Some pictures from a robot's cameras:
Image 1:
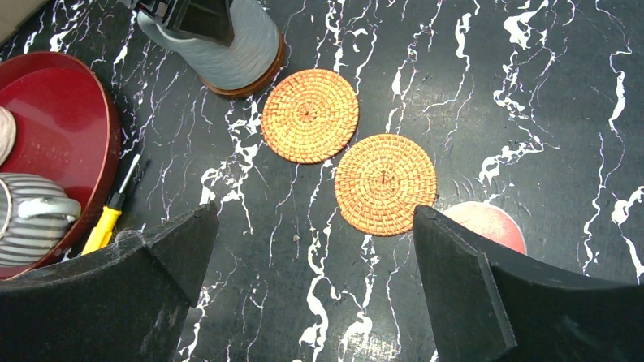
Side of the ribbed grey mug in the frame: left.
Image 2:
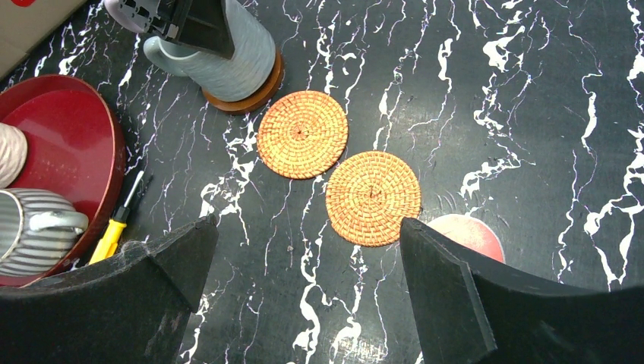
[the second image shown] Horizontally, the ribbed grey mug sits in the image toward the left.
